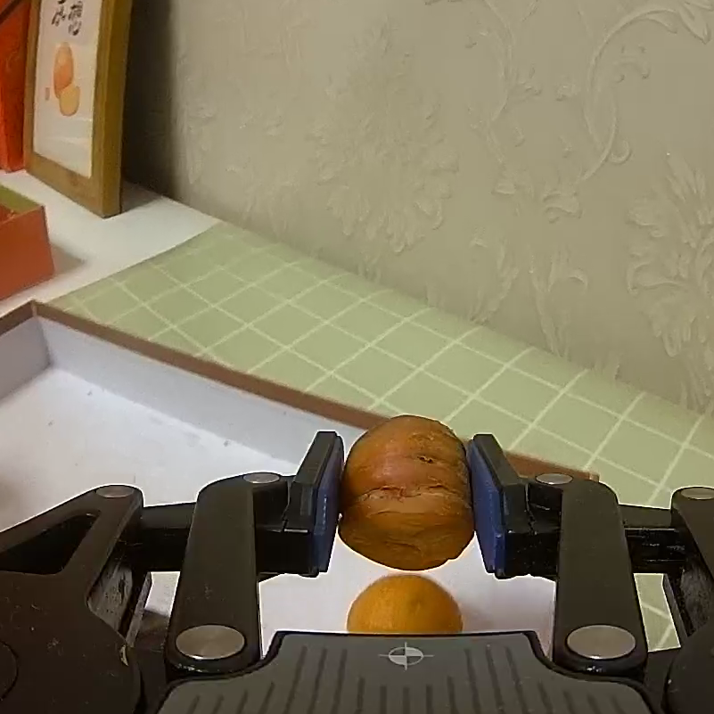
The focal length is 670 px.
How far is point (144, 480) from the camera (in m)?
0.299
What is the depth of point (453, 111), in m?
0.431
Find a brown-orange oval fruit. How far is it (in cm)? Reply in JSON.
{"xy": [404, 476], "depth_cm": 12.0}
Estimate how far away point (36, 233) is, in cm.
46.7
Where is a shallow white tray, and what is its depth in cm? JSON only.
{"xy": [42, 407], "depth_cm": 34.2}
